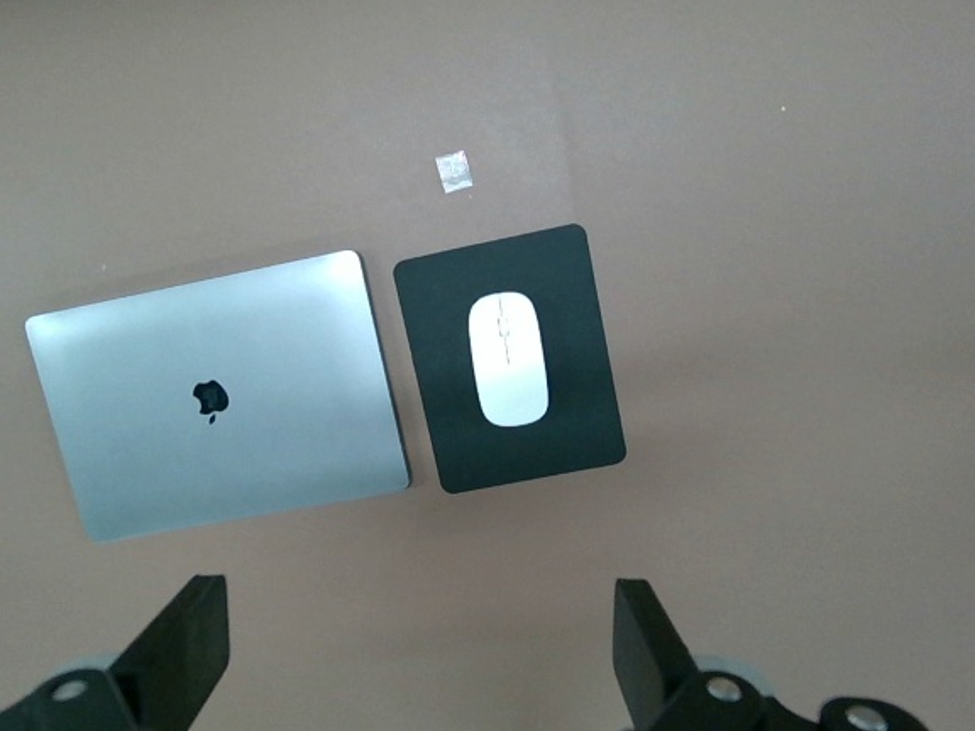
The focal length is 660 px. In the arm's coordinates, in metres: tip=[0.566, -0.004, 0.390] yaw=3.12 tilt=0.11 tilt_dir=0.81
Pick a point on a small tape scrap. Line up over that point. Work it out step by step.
Small tape scrap: at (454, 171)
Where the gripper would land: (486, 340)
Gap right in the picture ≈ -0.025 m
Gap up in the picture ≈ 0.139 m
Picture right, in the arm's axes = (cos(yaw), sin(yaw)) = (cos(3.12), sin(3.12)) = (-1.000, 0.022)
Picture up, in the arm's axes = (-sin(yaw), cos(yaw)) = (-0.022, -1.000)
Move = gap right × picture right + gap up × picture up = -0.025 × (-1.000, 0.022) + 0.139 × (-0.022, -1.000) = (0.022, -0.140) m
Target = tip + move = (0.566, -0.004) + (0.022, -0.140) = (0.588, -0.144) m
Length of the move = √(0.022² + (-0.140)²) = 0.142 m
Lined up already (within 0.02 m)? 0.142 ≥ 0.02, so no
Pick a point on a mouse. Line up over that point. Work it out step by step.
Mouse: at (510, 357)
Where the gripper would land: (486, 340)
Gap right in the picture ≈ 0.019 m
Gap up in the picture ≈ -0.015 m
Picture right, in the arm's axes = (cos(yaw), sin(yaw)) = (cos(3.12), sin(3.12)) = (-1.000, 0.022)
Picture up, in the arm's axes = (-sin(yaw), cos(yaw)) = (-0.022, -1.000)
Move = gap right × picture right + gap up × picture up = 0.019 × (-1.000, 0.022) + (-0.015) × (-0.022, -1.000) = (-0.019, 0.015) m
Target = tip + move = (0.566, -0.004) + (-0.019, 0.015) = (0.547, 0.011) m
Length of the move = √((-0.019)² + 0.015²) = 0.024 m
Lined up already (within 0.02 m)? 0.024 ≥ 0.02, so no
